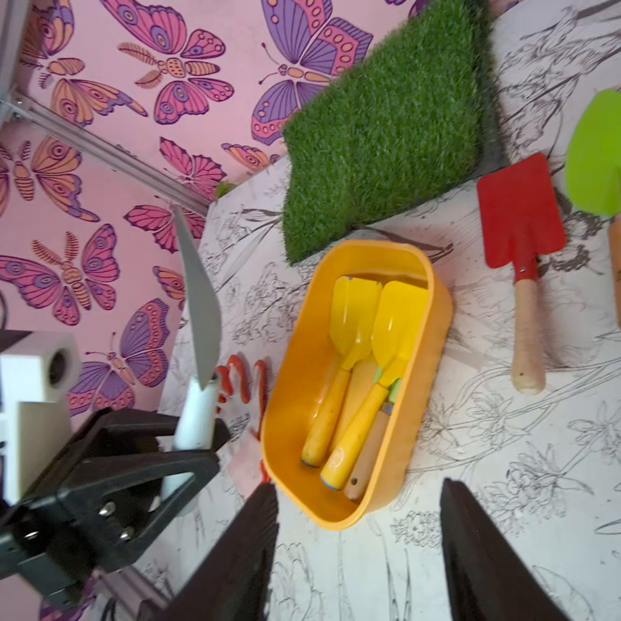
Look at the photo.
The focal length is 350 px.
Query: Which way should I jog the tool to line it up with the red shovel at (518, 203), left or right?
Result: right
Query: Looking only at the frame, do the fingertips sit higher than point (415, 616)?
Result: yes
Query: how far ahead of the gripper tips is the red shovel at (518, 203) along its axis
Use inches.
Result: 10.4
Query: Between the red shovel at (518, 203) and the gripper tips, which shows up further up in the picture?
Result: the red shovel at (518, 203)
